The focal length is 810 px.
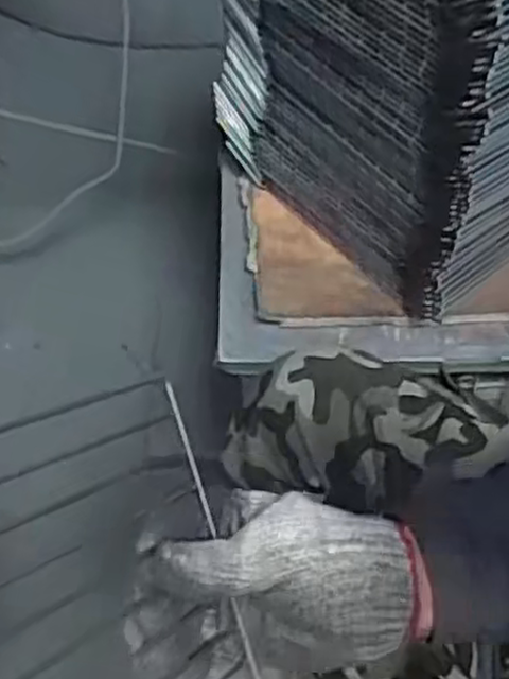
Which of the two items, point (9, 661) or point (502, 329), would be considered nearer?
point (9, 661)

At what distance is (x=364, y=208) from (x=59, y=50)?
1.249 m

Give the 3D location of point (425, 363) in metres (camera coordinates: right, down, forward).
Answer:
(0.151, 0.023, 0.709)

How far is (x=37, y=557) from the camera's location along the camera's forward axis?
61.7cm

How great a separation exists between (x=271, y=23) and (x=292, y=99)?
0.067m

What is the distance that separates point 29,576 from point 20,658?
0.199 feet

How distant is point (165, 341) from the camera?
1334 mm

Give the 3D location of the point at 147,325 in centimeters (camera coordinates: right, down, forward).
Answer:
(-17.0, -1.9, 133.3)

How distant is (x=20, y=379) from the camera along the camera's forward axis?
4.150 feet

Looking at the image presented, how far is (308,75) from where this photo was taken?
674 millimetres

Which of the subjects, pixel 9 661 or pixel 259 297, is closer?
pixel 9 661

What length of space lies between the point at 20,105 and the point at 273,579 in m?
1.625

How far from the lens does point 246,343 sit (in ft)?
2.374

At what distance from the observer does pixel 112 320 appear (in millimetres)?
1328

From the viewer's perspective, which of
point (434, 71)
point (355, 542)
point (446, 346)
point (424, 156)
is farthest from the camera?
point (446, 346)

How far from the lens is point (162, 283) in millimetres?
1354

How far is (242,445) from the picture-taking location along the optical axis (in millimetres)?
637

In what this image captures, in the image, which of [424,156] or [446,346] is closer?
[424,156]

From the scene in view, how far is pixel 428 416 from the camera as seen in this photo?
0.605 m

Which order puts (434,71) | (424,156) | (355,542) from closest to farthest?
(355,542), (434,71), (424,156)

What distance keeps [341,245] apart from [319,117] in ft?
0.407

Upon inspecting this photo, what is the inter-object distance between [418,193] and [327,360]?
14.7cm

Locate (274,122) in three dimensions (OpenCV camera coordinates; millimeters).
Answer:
(19, -194, 761)
